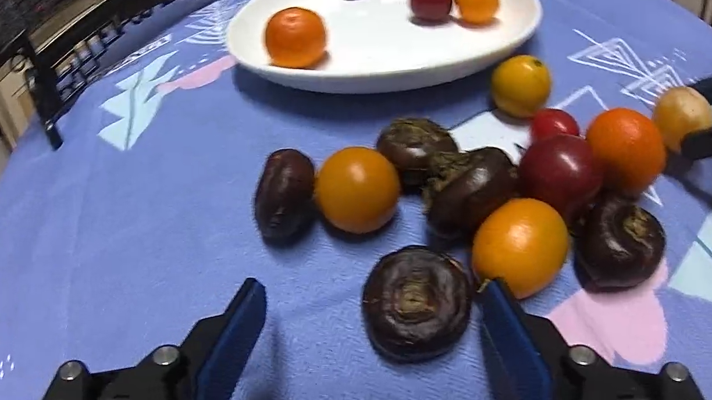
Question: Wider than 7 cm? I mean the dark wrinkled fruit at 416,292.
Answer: nope

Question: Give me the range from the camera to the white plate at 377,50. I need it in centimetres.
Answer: 25.1 cm

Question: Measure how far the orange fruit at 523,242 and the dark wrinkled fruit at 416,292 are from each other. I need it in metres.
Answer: 0.041 m

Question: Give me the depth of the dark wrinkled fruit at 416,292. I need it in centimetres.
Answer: 11.9 cm

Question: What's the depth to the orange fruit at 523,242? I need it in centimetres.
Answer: 11.4 cm

